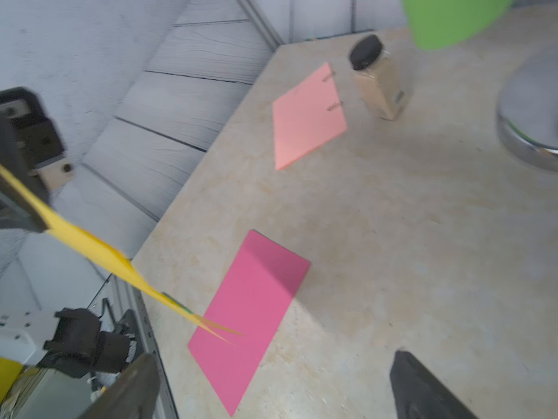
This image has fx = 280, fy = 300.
the pink sheet at <263, 278> lateral offset from jaws = left by 0.022 m
sensor-to-pink sheet at <263, 278> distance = 0.415 m
